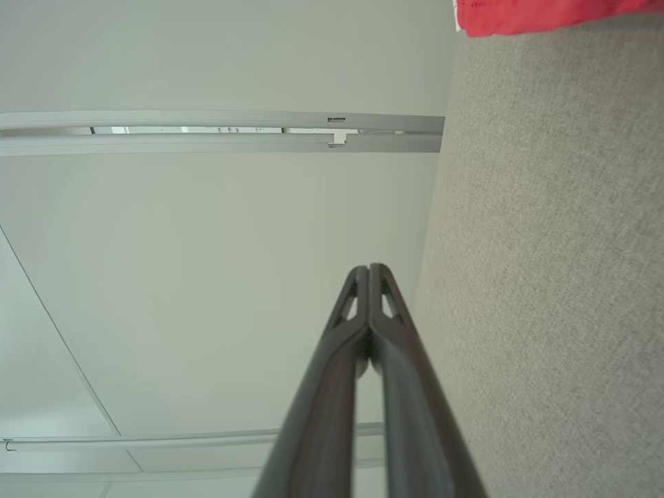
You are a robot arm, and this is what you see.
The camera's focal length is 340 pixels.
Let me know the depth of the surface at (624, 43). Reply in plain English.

Relative to the camera, the surface at (624, 43) sits at a depth of 132 millimeters.

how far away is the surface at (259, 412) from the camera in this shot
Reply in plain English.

Seen from the camera, the surface at (259, 412) lies at a depth of 1181 millimeters.

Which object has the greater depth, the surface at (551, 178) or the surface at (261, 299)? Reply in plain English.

Between the surface at (261, 299) and the surface at (551, 178), the one that lies farther from the camera is the surface at (261, 299).

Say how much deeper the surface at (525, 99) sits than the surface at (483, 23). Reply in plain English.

The offset in depth of the surface at (525, 99) relative to the surface at (483, 23) is 57 millimeters.

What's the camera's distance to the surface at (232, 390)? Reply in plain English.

The distance between the lens and the surface at (232, 390) is 1120 millimeters.

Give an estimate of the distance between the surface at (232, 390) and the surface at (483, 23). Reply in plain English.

distance from the surface at (232, 390) to the surface at (483, 23) is roughly 1184 millimeters

